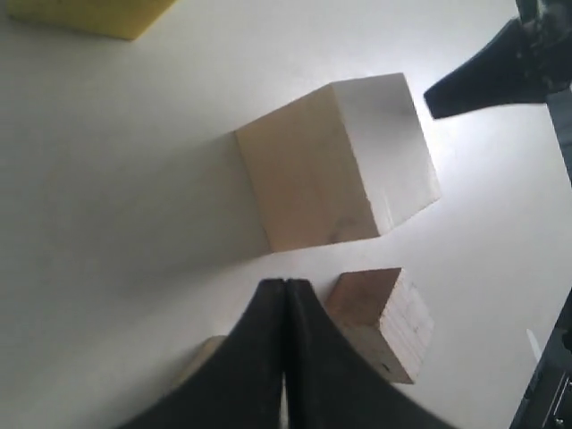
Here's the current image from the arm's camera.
[request] If you covered the half of the photo that does show the small cube seen at [376, 307], which half would stay visible, right or left?
[reply] Left
[request] What sign is the small cube seen at [376, 307]'s horizontal offset from centre if leftward counts as positive, positive or negative?
[reply] Negative
